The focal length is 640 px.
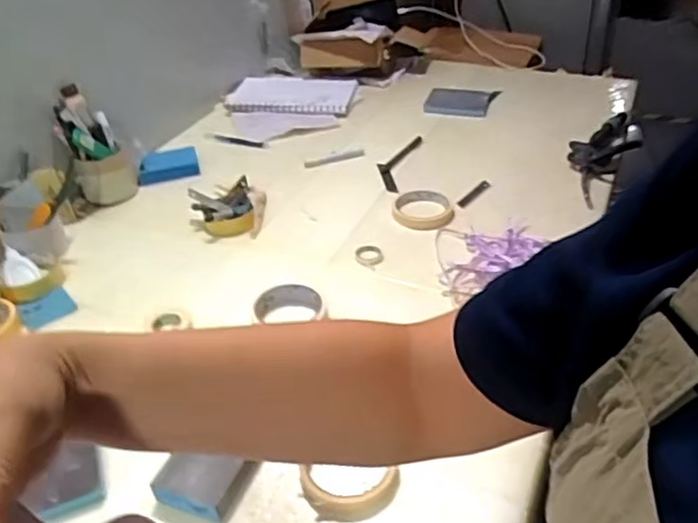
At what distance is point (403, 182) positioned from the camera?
1.009 meters

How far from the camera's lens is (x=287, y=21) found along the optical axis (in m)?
1.347

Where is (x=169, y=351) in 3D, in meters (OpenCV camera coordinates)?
(-0.089, 0.045, 0.322)

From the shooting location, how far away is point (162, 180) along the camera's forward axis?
1.077m

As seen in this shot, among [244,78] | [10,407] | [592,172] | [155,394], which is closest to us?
[10,407]

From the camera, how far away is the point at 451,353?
329 mm

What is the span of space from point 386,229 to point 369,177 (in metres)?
0.183

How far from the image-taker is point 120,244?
3.129 feet

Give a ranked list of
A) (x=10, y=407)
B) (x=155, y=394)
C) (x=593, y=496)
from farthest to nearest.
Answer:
1. (x=155, y=394)
2. (x=10, y=407)
3. (x=593, y=496)

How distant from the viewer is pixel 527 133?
3.703ft

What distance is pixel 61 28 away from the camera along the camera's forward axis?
1.048 meters

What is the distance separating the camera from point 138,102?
129.8 cm

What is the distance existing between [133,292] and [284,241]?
0.209 meters

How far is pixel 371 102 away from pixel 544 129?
339 mm

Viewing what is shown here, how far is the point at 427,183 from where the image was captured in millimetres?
992

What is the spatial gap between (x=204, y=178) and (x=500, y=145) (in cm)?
50.8

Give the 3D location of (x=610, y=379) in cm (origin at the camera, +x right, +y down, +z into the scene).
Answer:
(9.1, 4.1, 22.1)

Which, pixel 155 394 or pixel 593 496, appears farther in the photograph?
pixel 155 394

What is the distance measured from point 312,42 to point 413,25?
22.3 cm

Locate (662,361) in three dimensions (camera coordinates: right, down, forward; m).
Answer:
(0.100, 0.032, 0.201)

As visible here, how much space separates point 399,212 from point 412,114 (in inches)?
13.03

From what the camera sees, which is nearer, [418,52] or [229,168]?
[229,168]

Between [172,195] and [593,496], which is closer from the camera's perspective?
[593,496]
